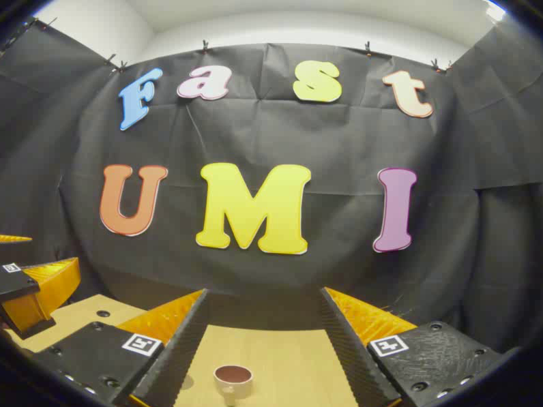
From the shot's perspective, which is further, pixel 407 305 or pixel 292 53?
pixel 292 53

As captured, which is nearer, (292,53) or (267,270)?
(267,270)

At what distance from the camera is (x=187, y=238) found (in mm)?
658

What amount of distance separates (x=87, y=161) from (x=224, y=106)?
63.7cm

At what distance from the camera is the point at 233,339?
22.74 inches

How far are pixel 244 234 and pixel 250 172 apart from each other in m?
0.216

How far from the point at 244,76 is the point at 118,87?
0.641 metres

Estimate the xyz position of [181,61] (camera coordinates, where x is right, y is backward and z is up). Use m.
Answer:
(-0.425, -0.748, 0.756)

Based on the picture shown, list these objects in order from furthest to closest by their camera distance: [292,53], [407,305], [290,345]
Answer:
[292,53]
[407,305]
[290,345]

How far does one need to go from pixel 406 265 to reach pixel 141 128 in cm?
114.0

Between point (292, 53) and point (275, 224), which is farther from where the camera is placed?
point (292, 53)

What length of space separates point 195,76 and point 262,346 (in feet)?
3.884

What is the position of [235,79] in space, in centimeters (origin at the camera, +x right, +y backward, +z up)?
(-14.6, -73.4, 56.2)

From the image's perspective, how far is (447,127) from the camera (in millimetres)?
636

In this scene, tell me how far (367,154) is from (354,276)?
458mm

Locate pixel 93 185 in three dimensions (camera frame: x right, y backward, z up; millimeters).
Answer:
(-718, -657, 77)

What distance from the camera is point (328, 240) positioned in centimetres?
63.3

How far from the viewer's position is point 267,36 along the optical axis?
0.787 m

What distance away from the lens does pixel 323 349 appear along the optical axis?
1.719 feet

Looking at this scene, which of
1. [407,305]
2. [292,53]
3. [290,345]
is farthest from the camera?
[292,53]

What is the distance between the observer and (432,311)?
1.944 feet

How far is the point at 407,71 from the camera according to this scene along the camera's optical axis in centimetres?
70.9

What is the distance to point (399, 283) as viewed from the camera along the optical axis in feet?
2.040
